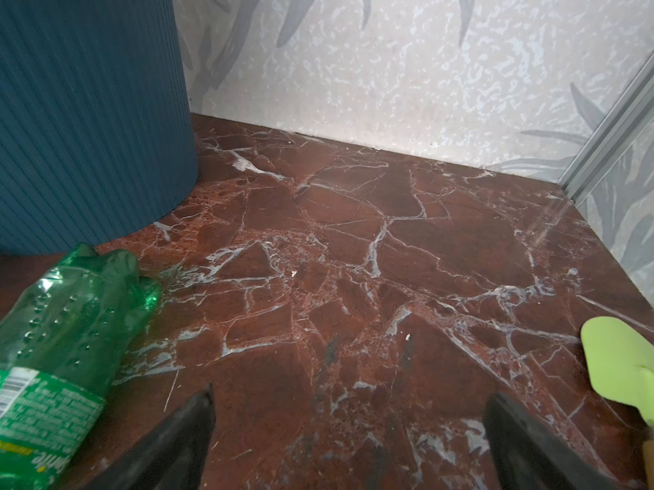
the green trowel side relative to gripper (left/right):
right
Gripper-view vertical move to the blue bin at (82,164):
up
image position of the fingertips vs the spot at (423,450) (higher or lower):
higher
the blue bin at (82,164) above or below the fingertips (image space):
above
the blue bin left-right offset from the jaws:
left: 174 millimetres
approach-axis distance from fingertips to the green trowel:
72 millimetres
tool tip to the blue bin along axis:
129 millimetres
